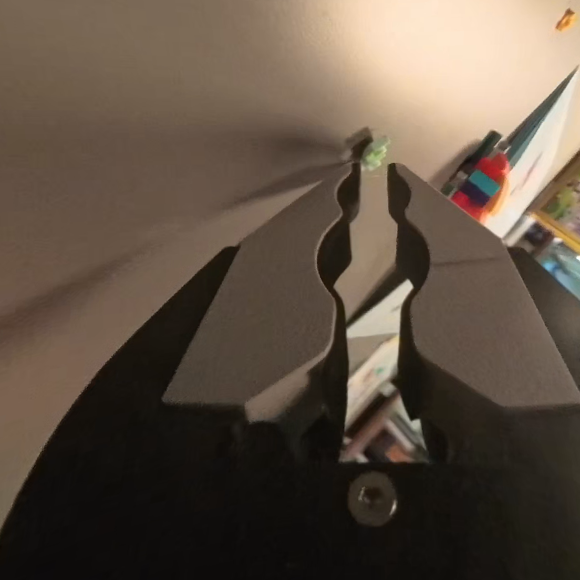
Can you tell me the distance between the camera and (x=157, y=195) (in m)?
0.10

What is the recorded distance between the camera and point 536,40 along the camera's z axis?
0.16 metres

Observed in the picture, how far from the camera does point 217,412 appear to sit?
72 mm

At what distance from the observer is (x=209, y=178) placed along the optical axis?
110 millimetres

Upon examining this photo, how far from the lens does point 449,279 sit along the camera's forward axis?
8.3 cm

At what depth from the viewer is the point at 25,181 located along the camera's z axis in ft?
0.28

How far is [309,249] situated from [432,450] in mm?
602

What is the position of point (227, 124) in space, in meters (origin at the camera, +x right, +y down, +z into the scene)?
(-0.014, -0.040, 0.099)

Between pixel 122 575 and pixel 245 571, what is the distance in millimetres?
13

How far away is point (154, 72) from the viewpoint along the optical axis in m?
0.08

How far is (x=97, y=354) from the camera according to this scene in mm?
141

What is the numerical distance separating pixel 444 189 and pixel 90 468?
0.21 metres

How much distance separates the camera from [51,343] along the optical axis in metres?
0.12

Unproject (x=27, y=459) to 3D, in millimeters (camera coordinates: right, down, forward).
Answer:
(-75, 47, 161)

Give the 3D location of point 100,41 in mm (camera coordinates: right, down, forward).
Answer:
(-31, -42, 71)
